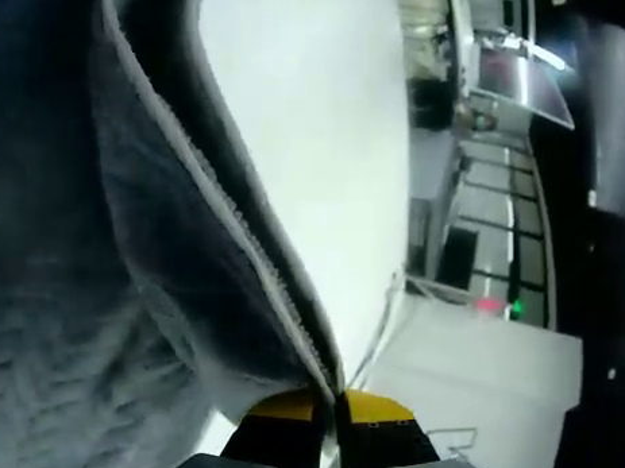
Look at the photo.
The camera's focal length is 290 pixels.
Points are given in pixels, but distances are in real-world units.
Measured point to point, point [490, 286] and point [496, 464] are 244 centimeters apart.
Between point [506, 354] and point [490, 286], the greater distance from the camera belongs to point [490, 286].
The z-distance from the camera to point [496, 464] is 157 centimeters.
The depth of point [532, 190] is 403 centimeters.
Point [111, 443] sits 11 centimeters from the camera.
